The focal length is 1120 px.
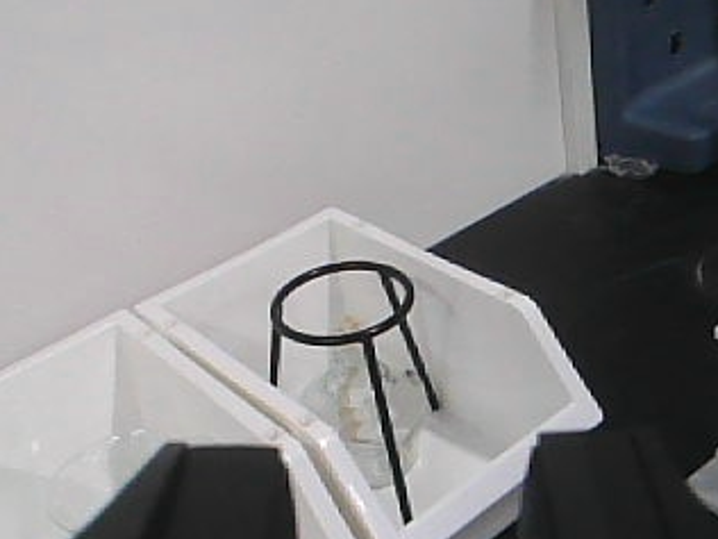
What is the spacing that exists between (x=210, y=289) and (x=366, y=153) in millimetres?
201

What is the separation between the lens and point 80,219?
2.375 ft

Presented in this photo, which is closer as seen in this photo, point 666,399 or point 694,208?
point 666,399

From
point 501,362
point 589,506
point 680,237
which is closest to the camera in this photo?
point 589,506

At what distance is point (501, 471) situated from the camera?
0.592 m

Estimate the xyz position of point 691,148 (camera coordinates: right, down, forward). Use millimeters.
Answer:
(278, -100, 925)

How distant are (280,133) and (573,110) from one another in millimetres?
303

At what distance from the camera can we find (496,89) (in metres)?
0.918

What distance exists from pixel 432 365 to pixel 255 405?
0.156 m

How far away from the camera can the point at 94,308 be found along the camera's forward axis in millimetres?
751

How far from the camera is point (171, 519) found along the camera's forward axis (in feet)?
0.387

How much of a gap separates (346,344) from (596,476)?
48.0 centimetres

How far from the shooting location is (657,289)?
82.5cm

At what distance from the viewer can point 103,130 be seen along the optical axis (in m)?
0.713

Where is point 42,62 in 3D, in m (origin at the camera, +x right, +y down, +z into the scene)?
(-0.188, -0.123, 0.675)

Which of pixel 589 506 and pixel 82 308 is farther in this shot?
pixel 82 308

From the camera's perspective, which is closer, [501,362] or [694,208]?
[501,362]

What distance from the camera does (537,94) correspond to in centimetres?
95.1

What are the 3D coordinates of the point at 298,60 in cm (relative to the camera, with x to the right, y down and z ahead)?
(-4.2, -14.7, 78.7)

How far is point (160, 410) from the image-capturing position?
0.652 meters

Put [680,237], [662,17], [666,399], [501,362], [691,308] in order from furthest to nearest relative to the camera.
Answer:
[662,17] > [680,237] > [691,308] > [666,399] > [501,362]

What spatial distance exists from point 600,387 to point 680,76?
1.291ft

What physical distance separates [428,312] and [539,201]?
30.0cm
